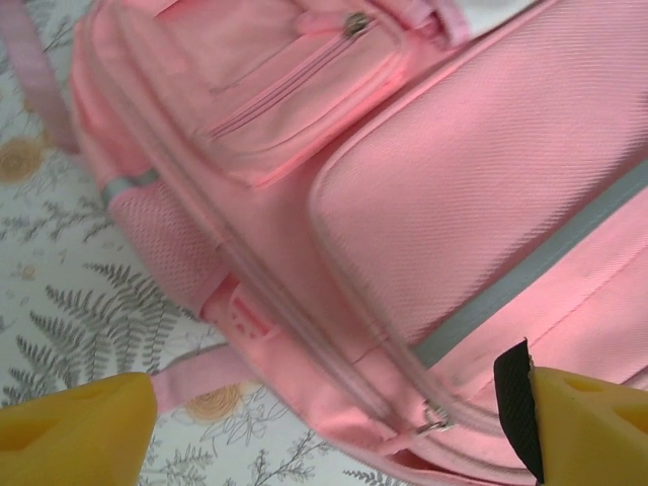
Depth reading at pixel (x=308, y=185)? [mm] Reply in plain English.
From the lens, pixel (x=308, y=185) is about 193 mm away.
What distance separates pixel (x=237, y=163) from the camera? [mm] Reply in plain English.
In camera coordinates, pixel (x=237, y=163) has a depth of 183 mm.
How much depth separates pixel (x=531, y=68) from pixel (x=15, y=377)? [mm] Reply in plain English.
Subtracting the depth of pixel (x=531, y=68) from that of pixel (x=15, y=377) gives 75 mm.
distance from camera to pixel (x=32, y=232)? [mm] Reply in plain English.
In camera coordinates, pixel (x=32, y=232) has a depth of 292 mm.
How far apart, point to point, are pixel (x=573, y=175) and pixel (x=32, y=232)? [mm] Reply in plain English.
Pixel (x=573, y=175) and pixel (x=32, y=232) sit about 351 mm from each other.
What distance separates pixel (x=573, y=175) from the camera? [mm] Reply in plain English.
The camera's distance to pixel (x=573, y=175) comes out to 176 mm.
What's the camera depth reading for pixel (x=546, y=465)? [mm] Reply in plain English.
Along the camera's viewing axis, pixel (x=546, y=465) is 80 mm out.
